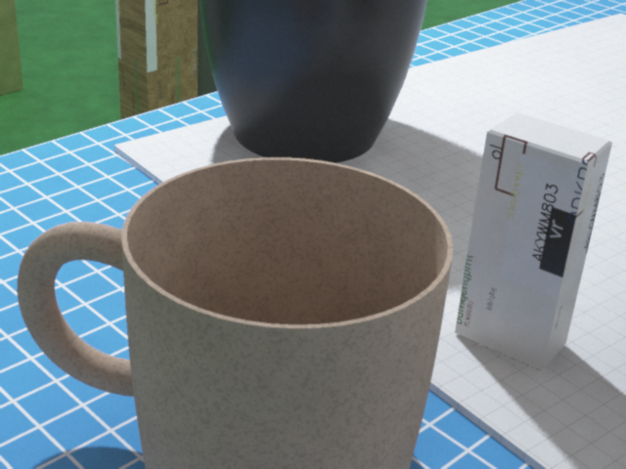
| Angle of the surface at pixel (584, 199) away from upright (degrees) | 1 deg |
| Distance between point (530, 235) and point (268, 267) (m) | 0.078m |
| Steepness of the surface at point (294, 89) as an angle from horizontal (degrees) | 78 deg |
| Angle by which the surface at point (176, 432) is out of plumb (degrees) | 2 deg |
